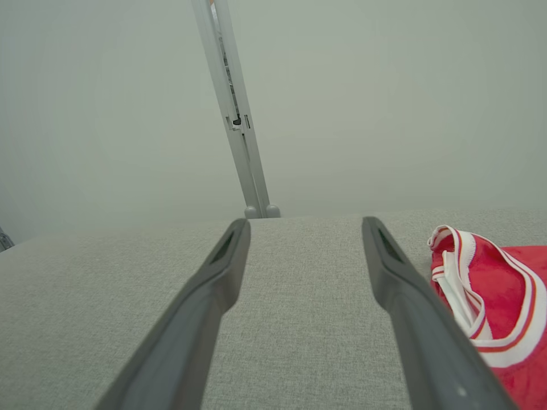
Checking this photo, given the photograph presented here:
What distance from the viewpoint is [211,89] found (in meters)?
0.733

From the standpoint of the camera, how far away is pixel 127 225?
3.237ft

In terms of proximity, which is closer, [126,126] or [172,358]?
[172,358]

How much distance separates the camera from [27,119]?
0.885 meters

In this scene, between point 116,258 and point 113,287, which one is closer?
point 113,287

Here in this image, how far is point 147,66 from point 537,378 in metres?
0.894

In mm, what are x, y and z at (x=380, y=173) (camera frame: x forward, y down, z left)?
(730, -84, -287)

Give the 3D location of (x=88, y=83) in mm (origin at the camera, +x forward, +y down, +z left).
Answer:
(795, -333, 508)

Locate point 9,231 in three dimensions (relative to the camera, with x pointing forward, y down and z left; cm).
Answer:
(110.9, 10.1, 100.2)

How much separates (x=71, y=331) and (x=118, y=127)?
2.194ft

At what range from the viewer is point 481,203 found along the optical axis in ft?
2.308

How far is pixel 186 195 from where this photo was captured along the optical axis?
894 millimetres

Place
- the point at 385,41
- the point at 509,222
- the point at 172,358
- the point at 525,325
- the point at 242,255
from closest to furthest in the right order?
the point at 172,358
the point at 242,255
the point at 525,325
the point at 509,222
the point at 385,41

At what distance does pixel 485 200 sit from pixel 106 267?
2.816ft

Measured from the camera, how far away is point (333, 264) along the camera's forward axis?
1.112 feet

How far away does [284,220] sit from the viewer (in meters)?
0.487

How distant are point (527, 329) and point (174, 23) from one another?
837mm

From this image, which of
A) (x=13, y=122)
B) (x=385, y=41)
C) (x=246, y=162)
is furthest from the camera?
(x=13, y=122)

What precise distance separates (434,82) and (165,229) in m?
0.657

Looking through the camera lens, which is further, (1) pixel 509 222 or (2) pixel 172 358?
(1) pixel 509 222

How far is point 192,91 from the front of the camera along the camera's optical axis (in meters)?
0.746

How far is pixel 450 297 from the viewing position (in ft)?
0.757

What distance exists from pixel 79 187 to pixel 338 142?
84.9 cm
